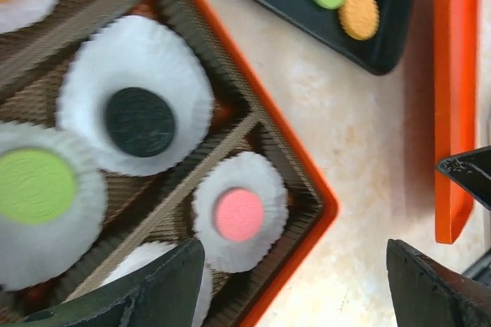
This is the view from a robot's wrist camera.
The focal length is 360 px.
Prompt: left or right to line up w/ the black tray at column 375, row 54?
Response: right

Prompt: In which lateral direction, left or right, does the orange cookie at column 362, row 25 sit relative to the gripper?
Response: right

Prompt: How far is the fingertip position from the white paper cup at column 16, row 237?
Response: 175 mm

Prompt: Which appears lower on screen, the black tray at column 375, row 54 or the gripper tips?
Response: the gripper tips

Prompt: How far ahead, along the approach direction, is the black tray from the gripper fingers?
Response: 292 mm

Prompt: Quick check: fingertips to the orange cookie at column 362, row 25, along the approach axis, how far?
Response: 289 mm

